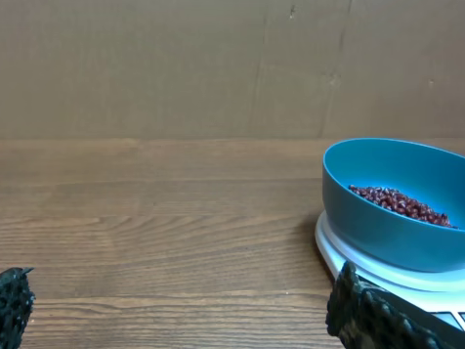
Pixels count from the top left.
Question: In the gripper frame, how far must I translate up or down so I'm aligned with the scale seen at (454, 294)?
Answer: down: 14.2 cm

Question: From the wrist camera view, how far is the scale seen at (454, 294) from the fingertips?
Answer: 30.2 cm

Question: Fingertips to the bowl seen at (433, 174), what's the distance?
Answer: 37.6 cm

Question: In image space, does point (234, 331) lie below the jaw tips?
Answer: yes

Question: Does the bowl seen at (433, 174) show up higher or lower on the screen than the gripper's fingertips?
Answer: higher

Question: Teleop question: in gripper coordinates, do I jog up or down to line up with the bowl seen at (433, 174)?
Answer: down

